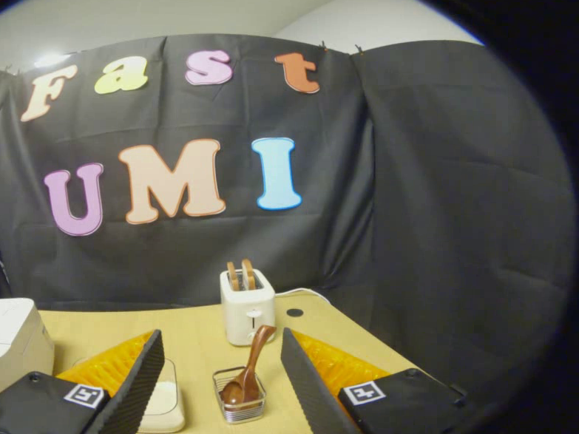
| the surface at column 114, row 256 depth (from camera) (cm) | 66.7 |
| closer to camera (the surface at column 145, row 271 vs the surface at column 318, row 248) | surface at column 145, row 271 |
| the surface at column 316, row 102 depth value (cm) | 96.2 |
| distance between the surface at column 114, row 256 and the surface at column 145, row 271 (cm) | 13.7 |
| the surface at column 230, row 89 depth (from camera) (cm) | 82.1 |
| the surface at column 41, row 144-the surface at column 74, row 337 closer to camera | surface at column 74, row 337 |
